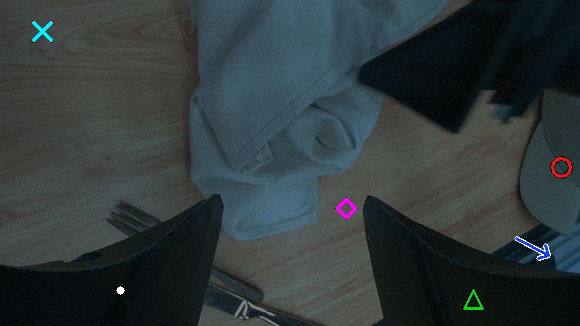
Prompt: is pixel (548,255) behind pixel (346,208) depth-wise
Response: yep

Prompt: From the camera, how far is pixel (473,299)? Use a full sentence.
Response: The distance from the camera to pixel (473,299) is 6 centimetres.

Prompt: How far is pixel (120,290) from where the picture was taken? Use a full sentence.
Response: Pixel (120,290) sits 6 centimetres from the camera.

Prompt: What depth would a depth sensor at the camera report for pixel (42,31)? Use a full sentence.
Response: From where the picture was taken, pixel (42,31) is about 22 centimetres away.

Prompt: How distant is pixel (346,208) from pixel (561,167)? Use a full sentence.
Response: In the real scene, pixel (561,167) and pixel (346,208) are separated by 35 centimetres, point to point.

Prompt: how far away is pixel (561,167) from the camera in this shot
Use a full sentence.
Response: The camera sees pixel (561,167) at a depth of 43 centimetres.

